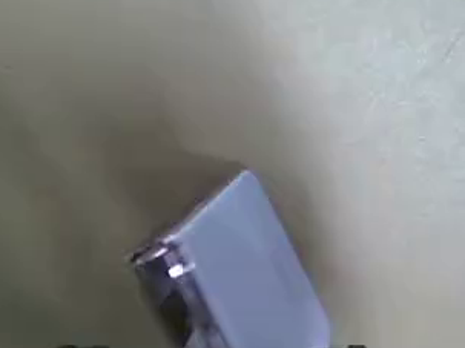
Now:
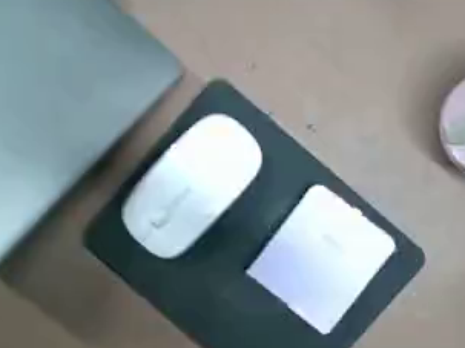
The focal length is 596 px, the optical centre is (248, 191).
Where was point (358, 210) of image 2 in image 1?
out of view
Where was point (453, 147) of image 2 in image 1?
out of view
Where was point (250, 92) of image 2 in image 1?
out of view
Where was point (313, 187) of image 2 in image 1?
out of view
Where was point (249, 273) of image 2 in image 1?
out of view
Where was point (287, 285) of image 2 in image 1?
out of view
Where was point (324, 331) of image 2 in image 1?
out of view
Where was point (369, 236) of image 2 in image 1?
out of view
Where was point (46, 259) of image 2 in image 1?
out of view
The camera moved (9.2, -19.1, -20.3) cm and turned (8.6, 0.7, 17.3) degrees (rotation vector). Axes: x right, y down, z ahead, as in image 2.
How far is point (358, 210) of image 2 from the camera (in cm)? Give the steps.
In image 1: out of view, so can't triangulate
Depth ≈ 41.4 cm
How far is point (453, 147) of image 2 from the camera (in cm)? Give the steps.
In image 1: out of view, so can't triangulate
Depth ≈ 39.2 cm
